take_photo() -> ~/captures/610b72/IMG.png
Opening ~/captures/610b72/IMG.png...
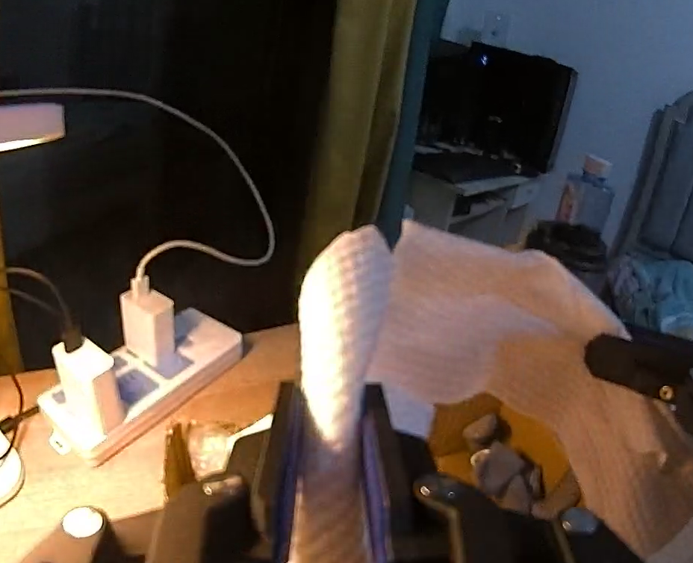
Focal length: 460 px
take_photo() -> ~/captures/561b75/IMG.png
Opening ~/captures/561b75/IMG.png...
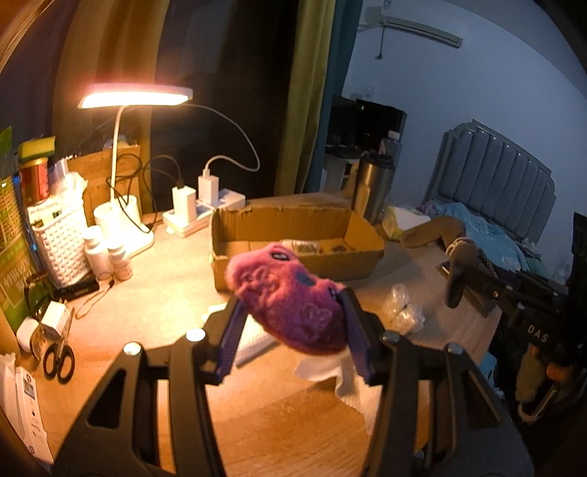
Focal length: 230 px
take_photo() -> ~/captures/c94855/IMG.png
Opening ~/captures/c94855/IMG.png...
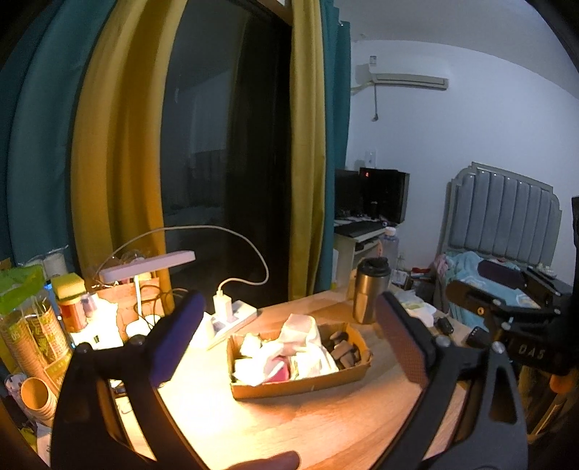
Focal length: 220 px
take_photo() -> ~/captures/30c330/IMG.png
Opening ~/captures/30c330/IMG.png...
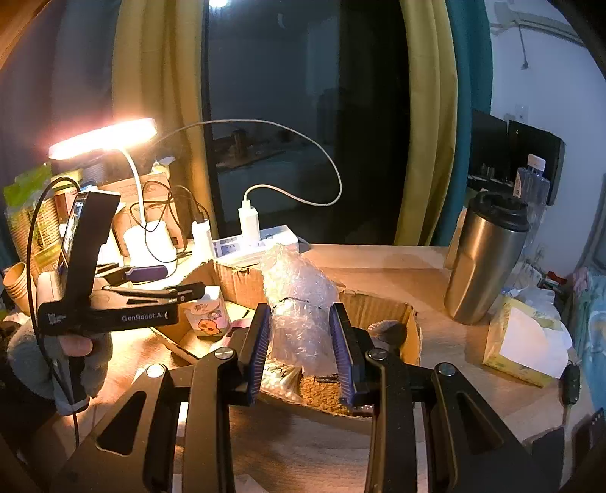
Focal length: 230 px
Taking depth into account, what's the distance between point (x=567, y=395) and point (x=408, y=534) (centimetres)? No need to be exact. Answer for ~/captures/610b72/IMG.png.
~12 centimeters
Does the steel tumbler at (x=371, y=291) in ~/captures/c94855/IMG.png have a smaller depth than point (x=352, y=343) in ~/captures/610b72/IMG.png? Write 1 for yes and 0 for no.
0
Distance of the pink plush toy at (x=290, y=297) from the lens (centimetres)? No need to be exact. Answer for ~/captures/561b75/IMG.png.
~10 centimeters
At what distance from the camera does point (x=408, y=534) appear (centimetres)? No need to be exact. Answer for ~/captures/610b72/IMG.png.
~7 centimeters
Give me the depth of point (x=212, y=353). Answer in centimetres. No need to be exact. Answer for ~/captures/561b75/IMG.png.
~7 centimeters
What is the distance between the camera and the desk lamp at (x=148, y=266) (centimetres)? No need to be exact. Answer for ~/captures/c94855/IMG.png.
~25 centimeters
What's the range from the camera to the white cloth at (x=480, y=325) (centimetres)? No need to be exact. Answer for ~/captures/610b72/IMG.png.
~16 centimeters
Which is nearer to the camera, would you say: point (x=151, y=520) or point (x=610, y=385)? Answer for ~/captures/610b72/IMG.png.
Point (x=151, y=520)
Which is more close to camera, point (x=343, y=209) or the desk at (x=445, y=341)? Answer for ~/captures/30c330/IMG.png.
The desk at (x=445, y=341)
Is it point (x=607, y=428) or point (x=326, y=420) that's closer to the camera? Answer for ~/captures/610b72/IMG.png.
Point (x=326, y=420)
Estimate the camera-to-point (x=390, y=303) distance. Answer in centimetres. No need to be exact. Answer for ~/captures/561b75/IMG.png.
~27 centimeters
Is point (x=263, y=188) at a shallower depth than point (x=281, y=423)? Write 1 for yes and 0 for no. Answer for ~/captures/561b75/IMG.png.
0
